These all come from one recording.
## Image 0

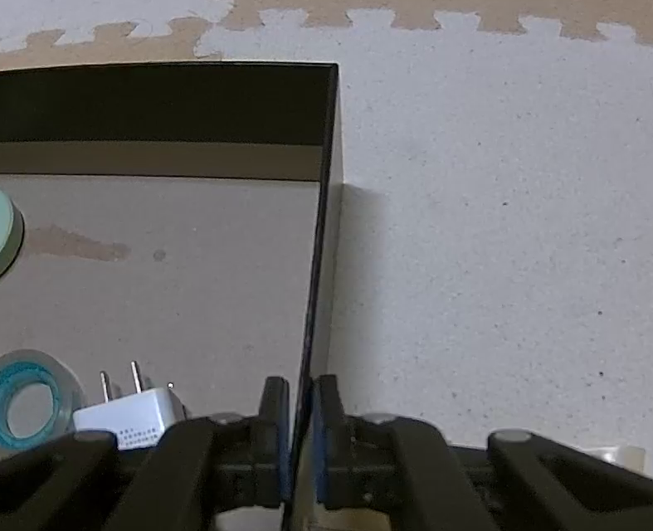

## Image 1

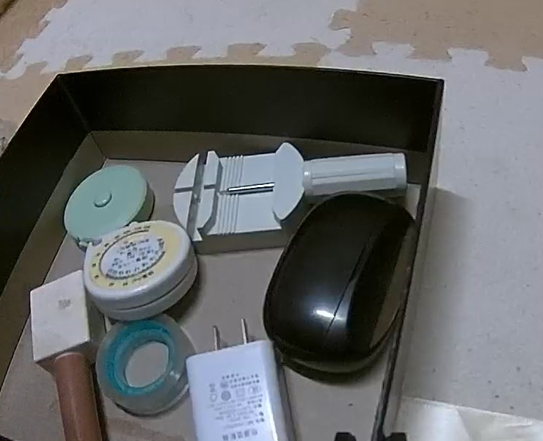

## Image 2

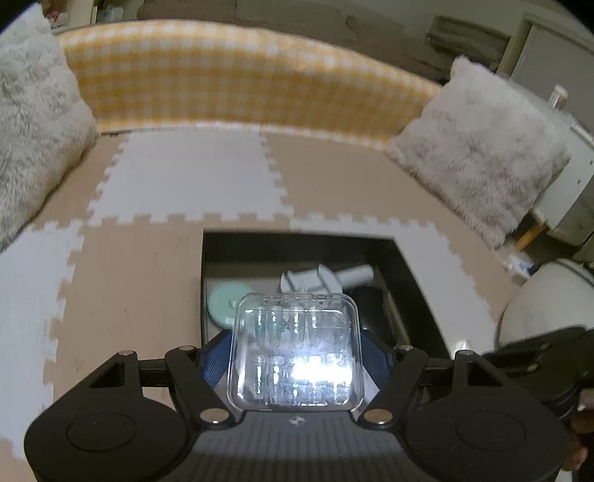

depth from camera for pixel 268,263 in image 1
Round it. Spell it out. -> Twenty-five centimetres
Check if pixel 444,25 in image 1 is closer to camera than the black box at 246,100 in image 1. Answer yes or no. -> No
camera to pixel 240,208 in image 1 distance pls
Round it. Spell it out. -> Twenty-five centimetres
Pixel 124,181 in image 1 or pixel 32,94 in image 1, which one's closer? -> Pixel 124,181 in image 1
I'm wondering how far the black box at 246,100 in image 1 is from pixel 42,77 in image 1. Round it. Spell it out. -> Twenty-four centimetres
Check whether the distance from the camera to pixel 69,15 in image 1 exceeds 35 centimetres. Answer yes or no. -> Yes
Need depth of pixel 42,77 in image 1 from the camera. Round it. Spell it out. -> Forty centimetres
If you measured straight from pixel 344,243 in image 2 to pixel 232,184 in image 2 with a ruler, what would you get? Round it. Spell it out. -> Twenty-one centimetres
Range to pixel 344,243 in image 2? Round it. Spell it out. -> Twenty-eight centimetres
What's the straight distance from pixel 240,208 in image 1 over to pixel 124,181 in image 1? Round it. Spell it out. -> Seven centimetres
